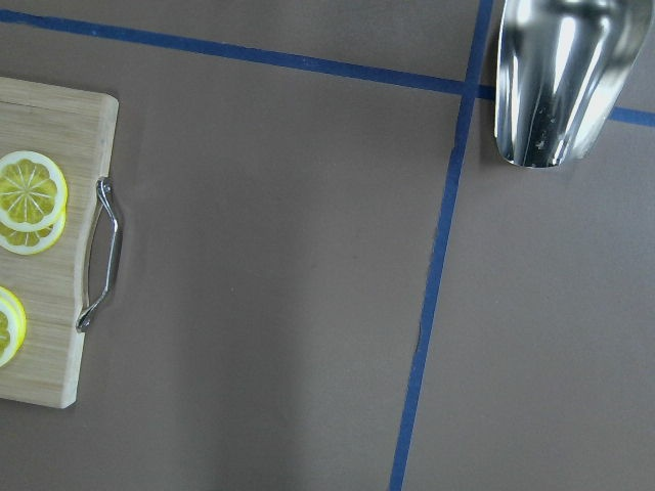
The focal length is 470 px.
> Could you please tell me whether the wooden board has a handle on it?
Yes, the wooden board has a metal handle.
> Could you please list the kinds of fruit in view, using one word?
Lemon
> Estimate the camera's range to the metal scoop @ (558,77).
The metal scoop @ (558,77) sits about 33.0 centimetres away.
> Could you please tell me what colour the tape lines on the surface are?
The tape lines are blue.
